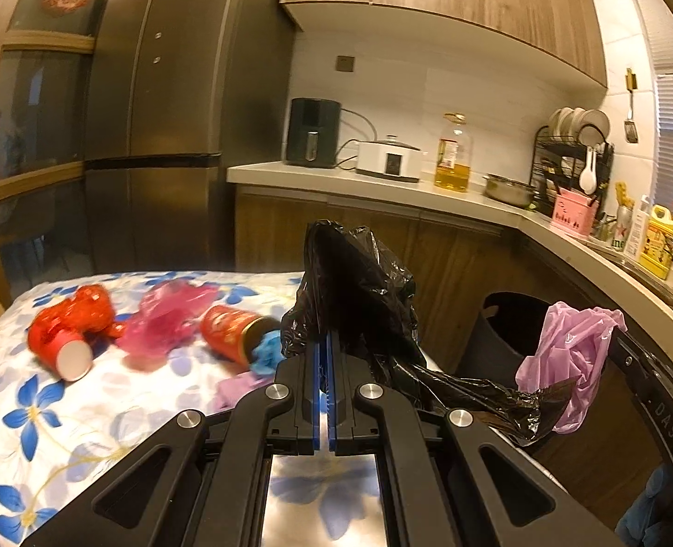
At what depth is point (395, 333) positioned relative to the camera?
0.120 meters

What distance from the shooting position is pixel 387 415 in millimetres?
68

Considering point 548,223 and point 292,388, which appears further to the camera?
point 548,223

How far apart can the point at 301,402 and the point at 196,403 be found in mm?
224

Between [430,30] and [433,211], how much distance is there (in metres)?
0.893

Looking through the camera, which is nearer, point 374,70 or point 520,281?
point 520,281

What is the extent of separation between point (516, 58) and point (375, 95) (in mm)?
775

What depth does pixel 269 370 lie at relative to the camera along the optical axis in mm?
244

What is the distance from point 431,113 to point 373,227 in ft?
2.560

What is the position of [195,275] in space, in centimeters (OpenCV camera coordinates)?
(-27.0, 0.6, 50.5)

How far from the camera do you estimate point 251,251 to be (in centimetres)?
99.0

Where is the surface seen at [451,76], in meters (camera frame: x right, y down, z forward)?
(0.586, -0.969, 1.096)

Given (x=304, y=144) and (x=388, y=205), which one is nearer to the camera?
(x=388, y=205)

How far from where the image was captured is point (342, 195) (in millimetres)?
869

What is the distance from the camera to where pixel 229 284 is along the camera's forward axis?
0.492m

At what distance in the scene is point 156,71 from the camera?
2.039 ft

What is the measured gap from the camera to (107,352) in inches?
10.16
